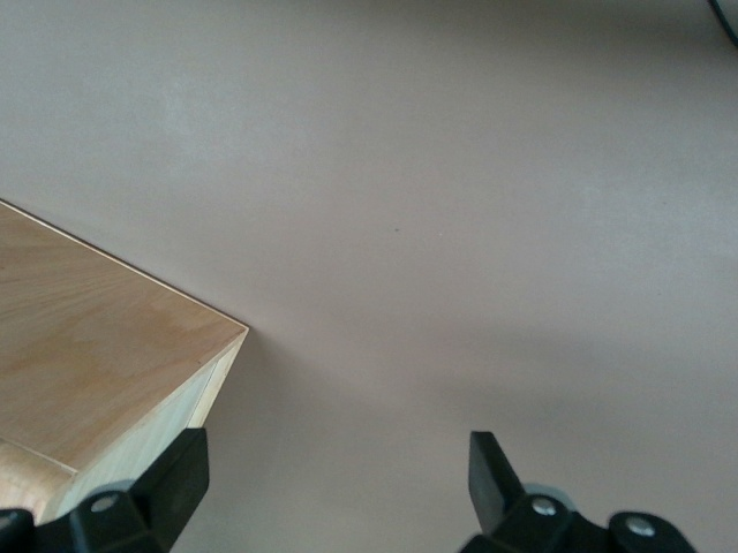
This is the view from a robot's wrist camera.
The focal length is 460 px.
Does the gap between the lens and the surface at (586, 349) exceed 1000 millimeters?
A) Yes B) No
B
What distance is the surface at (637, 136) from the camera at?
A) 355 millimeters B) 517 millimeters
B
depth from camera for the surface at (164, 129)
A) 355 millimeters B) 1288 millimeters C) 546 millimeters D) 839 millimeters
C
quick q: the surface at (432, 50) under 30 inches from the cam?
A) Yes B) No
A
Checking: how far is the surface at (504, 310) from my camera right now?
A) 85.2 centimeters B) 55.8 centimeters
B
